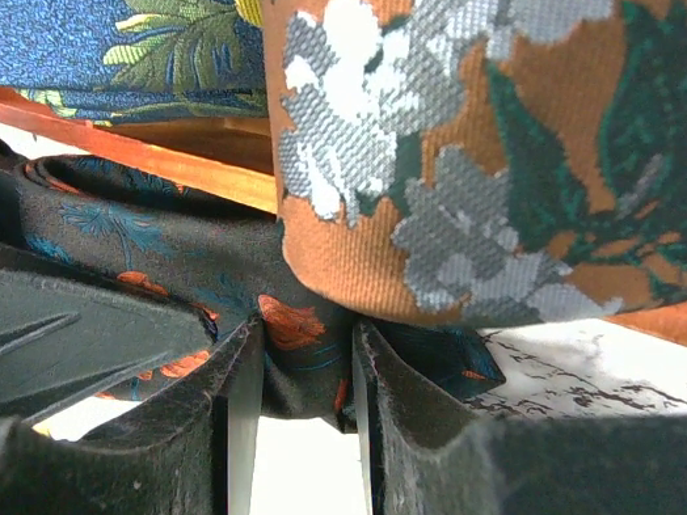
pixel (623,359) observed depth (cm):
11
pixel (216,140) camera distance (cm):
13
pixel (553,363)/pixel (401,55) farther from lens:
pixel (553,363)
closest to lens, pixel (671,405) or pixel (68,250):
pixel (671,405)
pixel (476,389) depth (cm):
13
